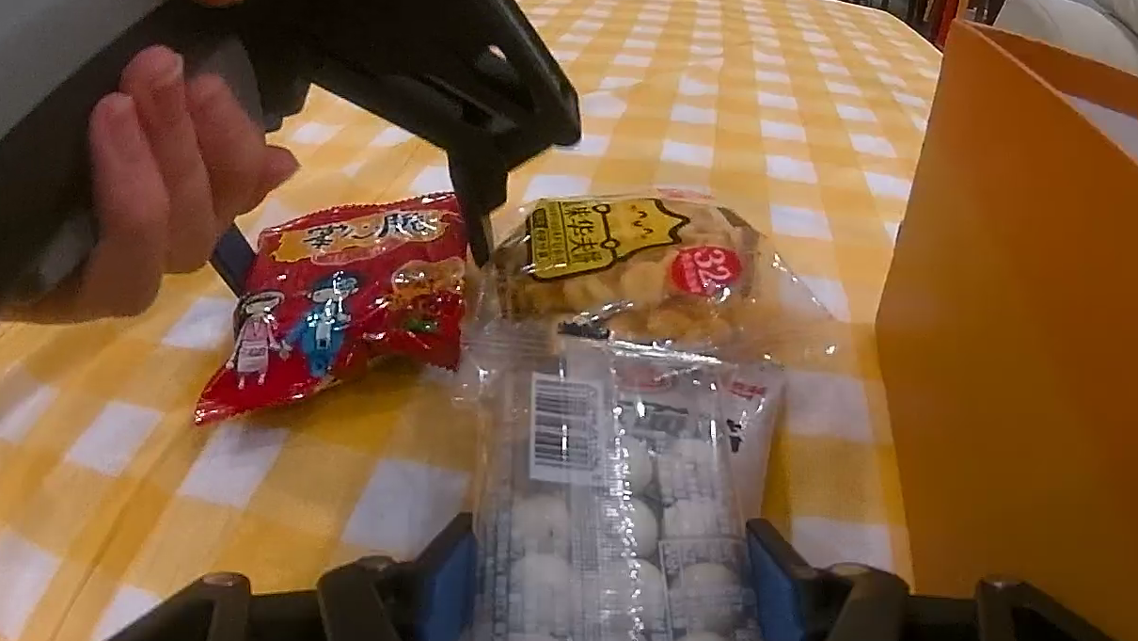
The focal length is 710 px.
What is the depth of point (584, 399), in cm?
14.3
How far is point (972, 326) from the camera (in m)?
0.15
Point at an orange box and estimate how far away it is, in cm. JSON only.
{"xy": [1130, 315], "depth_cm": 8.4}
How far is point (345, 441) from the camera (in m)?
0.19
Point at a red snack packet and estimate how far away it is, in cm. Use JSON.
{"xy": [351, 285], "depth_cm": 20.0}
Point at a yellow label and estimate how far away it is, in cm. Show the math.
Location: (576, 234)
Edge pixels: (528, 240), (678, 239)
Apparent size = sqrt((678 - 528)^2 + (240 - 239)^2) = 150 px
Actual size: about 4.5 cm
Depth = focal length * actual size / apparent size = 710 * 4.5 / 150 = 21.3 cm
